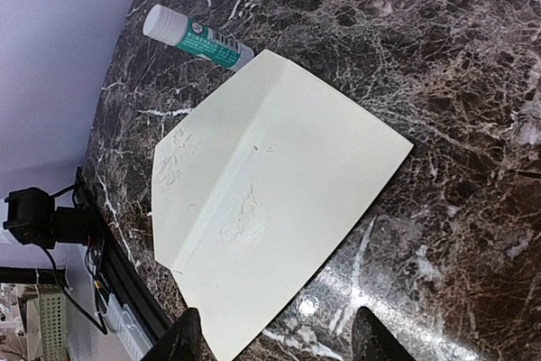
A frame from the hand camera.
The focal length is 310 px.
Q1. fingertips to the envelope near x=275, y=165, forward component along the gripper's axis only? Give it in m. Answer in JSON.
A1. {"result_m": 0.122}

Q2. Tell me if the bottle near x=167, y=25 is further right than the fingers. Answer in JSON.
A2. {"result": false}

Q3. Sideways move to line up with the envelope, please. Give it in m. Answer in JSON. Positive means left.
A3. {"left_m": 0.001}

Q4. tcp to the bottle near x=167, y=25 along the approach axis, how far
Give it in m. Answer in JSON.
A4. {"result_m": 0.141}

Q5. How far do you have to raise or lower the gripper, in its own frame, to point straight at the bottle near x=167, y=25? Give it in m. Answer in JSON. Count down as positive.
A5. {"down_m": -0.092}

